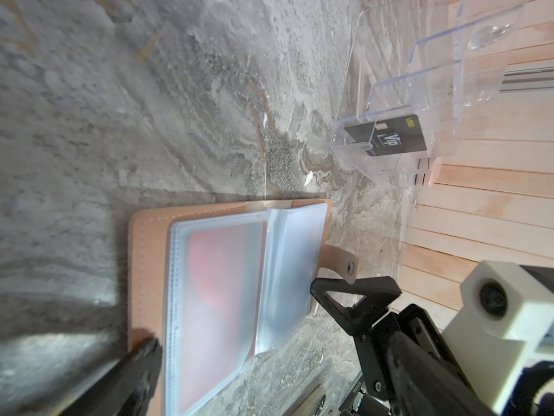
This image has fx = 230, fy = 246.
(1) Find the gripper-frame vertical offset from the pointing axis to the black VIP credit card.
Solution: About 5.5 centimetres up.
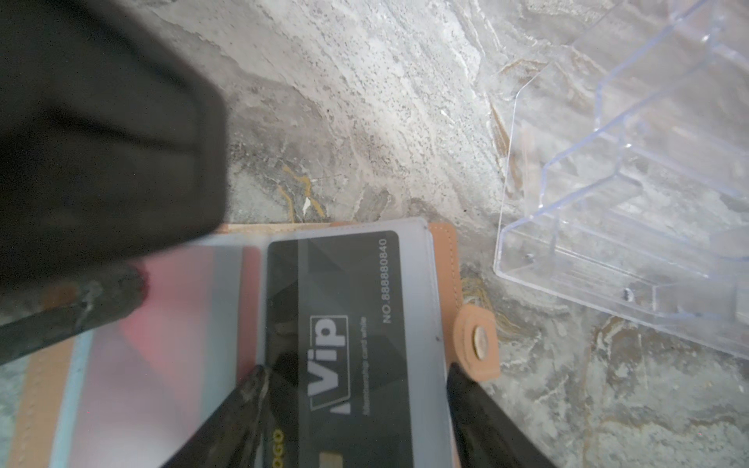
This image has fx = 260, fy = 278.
(2) Find the gripper-frame vertical offset from the pointing axis to the black credit card.
Solution: About 1.0 centimetres up.
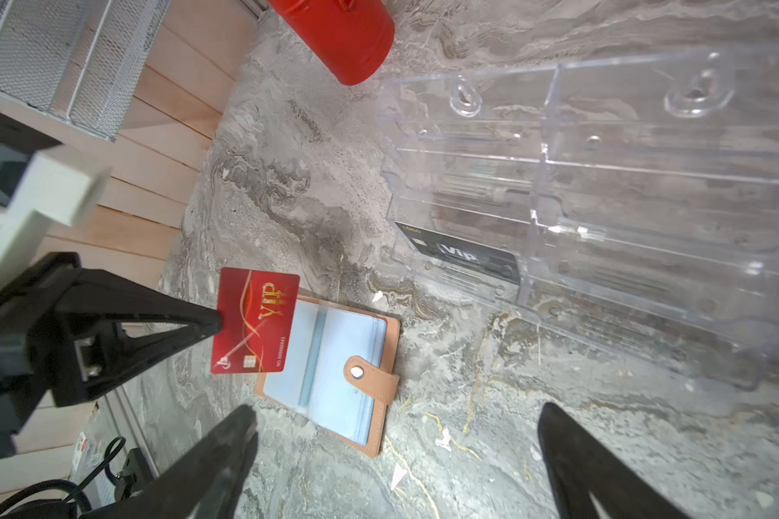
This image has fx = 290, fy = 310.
(3) Find the gripper-frame vertical offset from the pointing axis to the red cup.
Solution: About 15.0 centimetres up.
